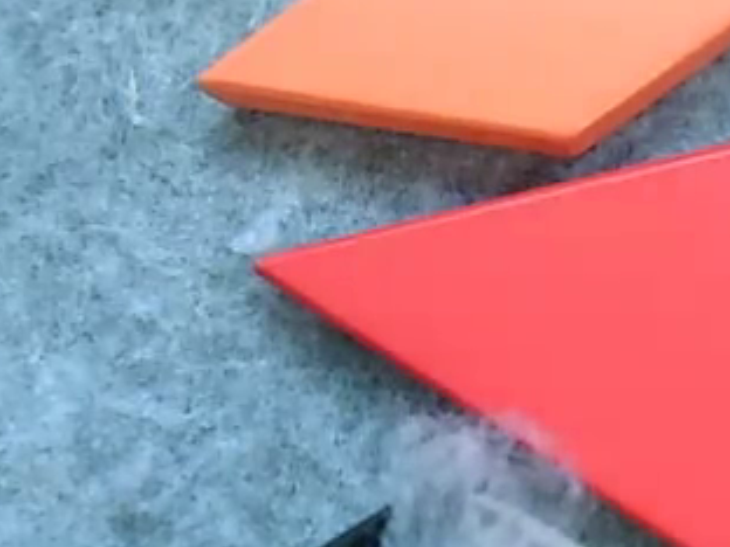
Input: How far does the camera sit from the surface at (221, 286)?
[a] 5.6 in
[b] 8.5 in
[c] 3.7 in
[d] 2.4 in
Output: a
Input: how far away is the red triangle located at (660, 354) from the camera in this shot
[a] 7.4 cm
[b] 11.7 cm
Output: b
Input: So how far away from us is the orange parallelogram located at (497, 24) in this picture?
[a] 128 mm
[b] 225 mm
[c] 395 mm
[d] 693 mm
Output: a
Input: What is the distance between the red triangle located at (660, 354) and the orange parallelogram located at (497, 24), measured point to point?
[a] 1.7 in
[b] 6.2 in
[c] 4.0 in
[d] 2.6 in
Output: a
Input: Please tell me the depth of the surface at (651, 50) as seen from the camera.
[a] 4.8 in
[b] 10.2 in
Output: a
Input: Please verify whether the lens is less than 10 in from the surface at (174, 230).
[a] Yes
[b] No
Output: a
